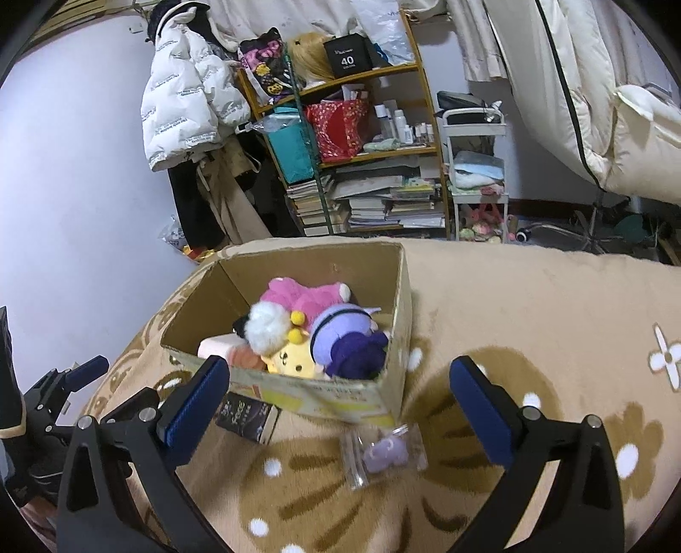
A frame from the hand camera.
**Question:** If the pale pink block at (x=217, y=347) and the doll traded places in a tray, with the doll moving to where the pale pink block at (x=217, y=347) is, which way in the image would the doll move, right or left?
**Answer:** left

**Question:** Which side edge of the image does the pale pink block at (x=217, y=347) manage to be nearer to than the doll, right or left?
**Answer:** left

